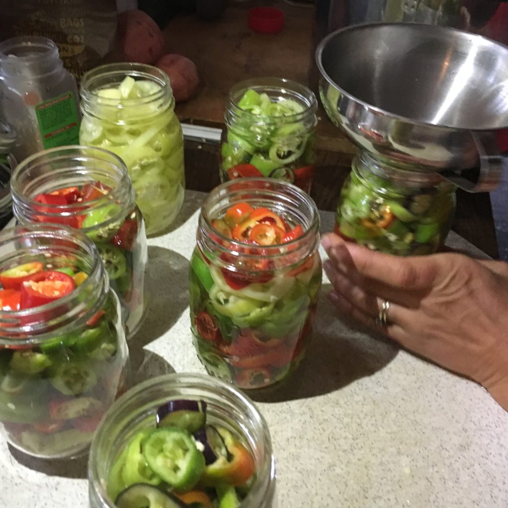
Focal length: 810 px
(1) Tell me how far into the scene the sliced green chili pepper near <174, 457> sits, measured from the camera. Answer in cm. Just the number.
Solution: 38.3
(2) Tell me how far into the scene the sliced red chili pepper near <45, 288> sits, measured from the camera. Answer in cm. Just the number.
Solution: 42.4
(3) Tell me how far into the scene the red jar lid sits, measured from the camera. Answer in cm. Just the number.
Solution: 85.9
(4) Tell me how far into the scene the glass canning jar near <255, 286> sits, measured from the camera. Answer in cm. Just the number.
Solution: 45.0
